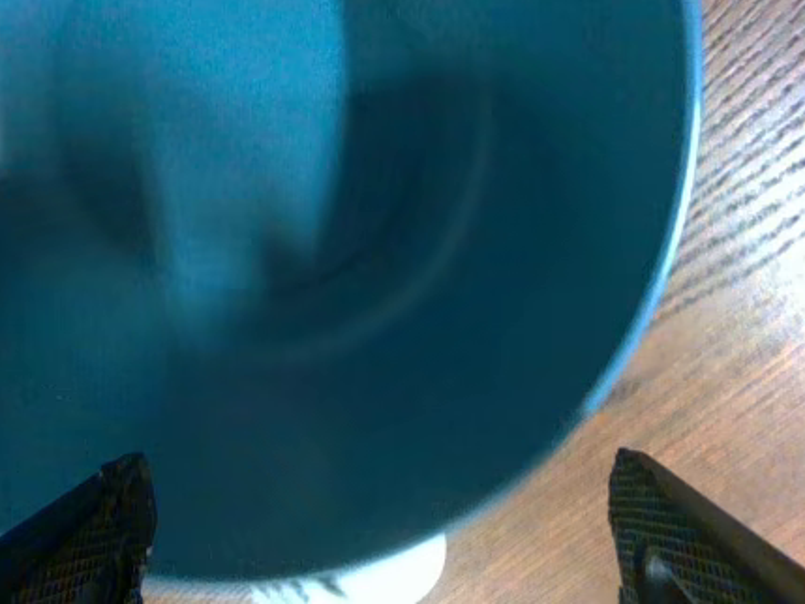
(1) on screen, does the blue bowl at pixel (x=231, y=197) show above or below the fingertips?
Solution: above
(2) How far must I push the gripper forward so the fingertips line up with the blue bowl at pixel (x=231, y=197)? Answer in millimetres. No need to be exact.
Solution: 81
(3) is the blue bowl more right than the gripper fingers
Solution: no
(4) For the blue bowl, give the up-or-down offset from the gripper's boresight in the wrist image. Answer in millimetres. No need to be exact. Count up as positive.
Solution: 20
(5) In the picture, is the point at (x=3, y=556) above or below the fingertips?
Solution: below
